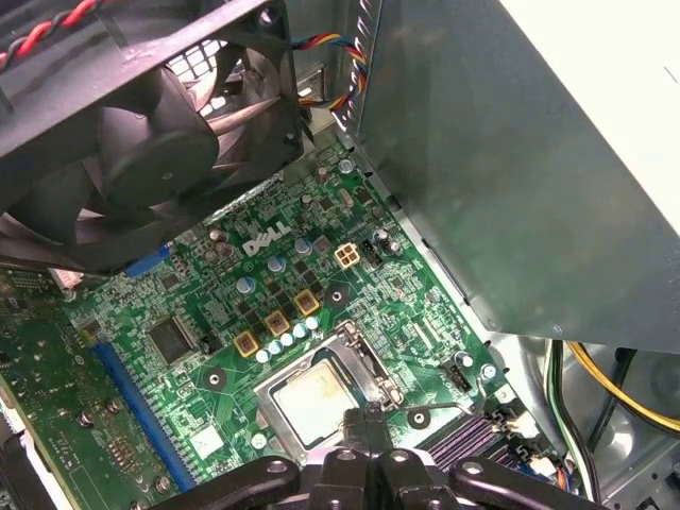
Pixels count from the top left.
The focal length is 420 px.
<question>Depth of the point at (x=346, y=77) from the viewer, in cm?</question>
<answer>18.0 centimetres</answer>
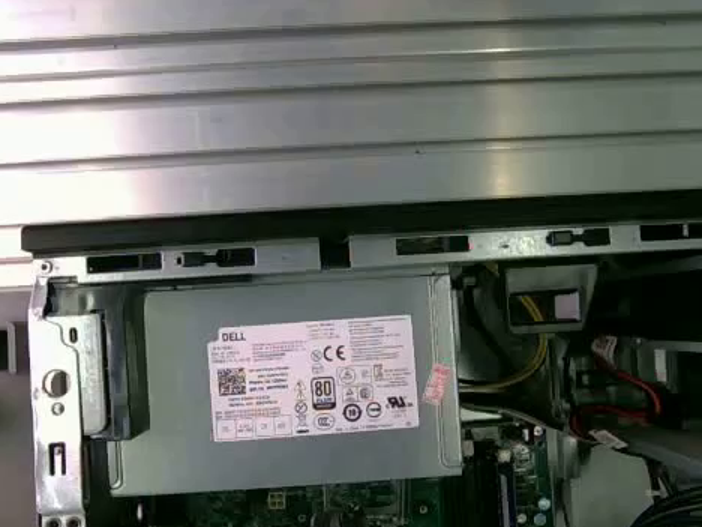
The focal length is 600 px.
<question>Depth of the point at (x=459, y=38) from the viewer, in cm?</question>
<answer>41.0 centimetres</answer>
